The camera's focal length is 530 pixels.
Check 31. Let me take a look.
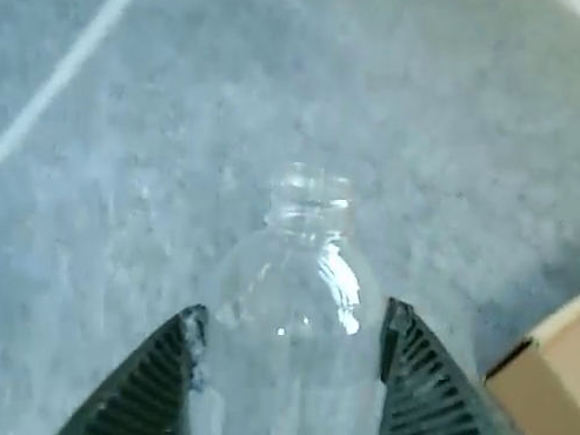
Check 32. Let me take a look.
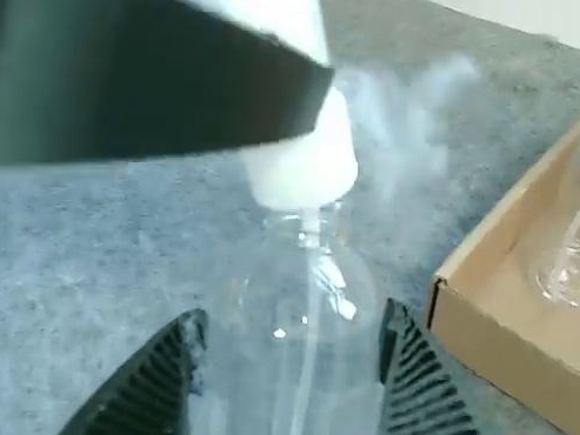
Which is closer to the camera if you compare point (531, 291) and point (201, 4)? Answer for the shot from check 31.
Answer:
point (531, 291)
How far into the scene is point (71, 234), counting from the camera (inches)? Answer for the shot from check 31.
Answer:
9.2
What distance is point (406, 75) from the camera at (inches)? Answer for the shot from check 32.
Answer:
15.4
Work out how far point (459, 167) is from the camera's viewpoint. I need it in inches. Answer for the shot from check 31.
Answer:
11.8
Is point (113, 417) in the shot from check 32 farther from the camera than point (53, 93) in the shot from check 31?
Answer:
No.
